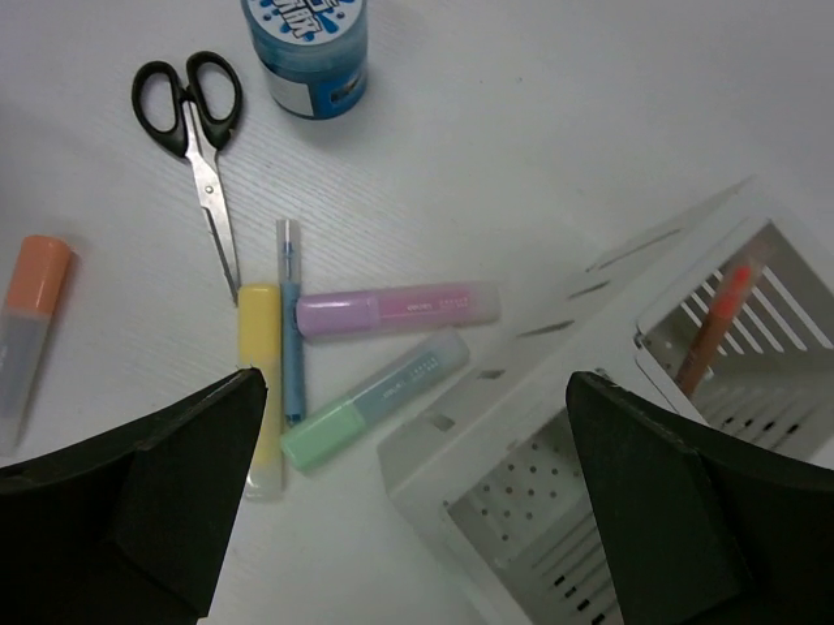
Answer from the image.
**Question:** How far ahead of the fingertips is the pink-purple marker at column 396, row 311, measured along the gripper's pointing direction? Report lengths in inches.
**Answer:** approximately 4.3 in

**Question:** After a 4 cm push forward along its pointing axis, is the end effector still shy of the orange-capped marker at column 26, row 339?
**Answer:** yes

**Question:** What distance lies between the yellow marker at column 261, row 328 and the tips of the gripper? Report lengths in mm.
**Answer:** approximately 158 mm

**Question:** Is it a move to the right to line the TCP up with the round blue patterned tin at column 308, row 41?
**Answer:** no

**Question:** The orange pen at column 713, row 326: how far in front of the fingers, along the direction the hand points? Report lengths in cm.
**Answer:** approximately 6.5 cm

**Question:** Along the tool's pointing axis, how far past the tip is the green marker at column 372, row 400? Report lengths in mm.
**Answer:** approximately 67 mm

